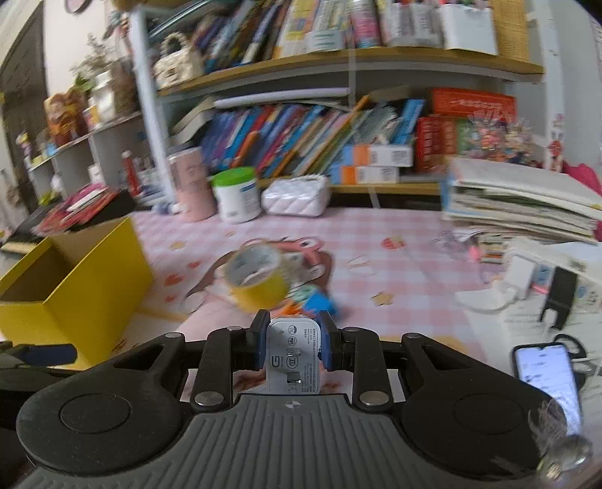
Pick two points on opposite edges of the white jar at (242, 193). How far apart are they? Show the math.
Real size ≈ 9.1 cm
Edge pixels: (216, 199), (258, 191)
Size in the image = sqrt((258 - 216)^2 + (199 - 191)^2) = 43 px
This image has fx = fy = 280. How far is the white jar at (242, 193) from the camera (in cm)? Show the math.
Depth = focal length * real size / size in the image = 280 * 9.1 / 43 = 59.3 cm
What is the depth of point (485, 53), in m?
0.339
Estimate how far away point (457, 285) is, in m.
0.338
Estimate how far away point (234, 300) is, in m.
0.382
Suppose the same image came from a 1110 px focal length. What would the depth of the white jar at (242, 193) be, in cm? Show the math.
Depth = focal length * real size / size in the image = 1110 * 9.1 / 43 = 234.9 cm
